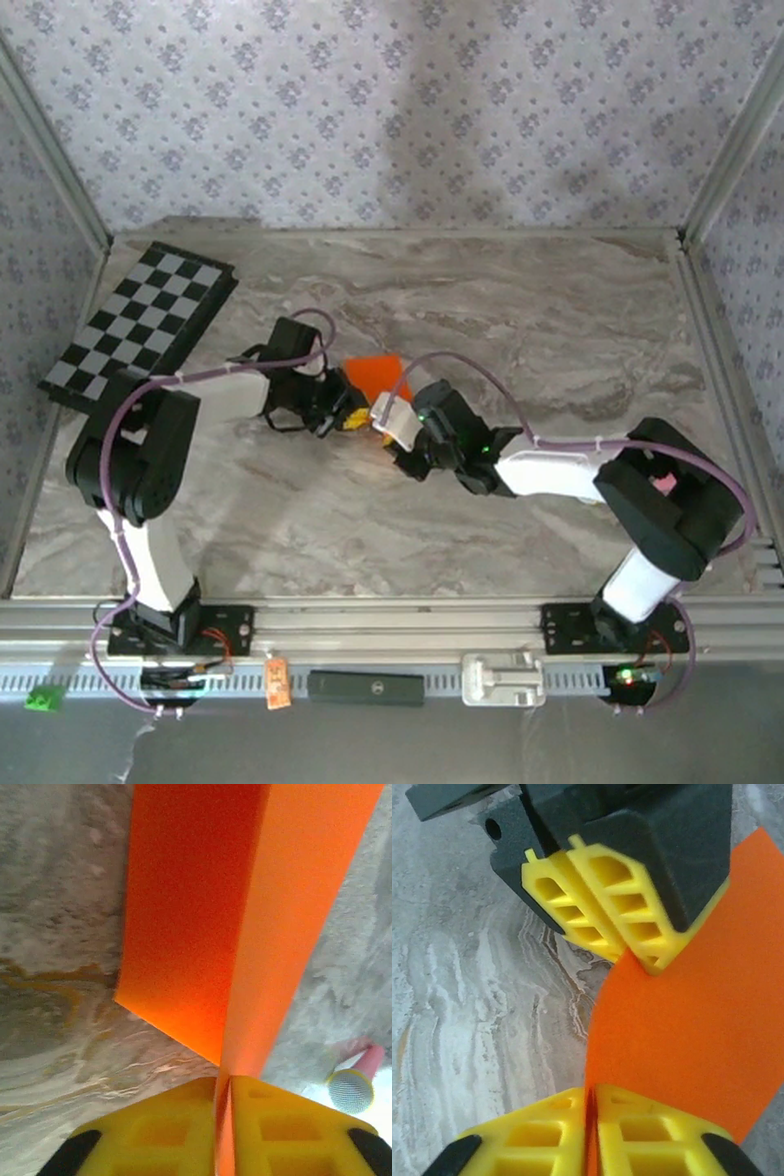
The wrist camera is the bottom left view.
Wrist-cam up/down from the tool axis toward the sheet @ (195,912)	Up.
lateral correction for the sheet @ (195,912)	Left 0.6 centimeters.
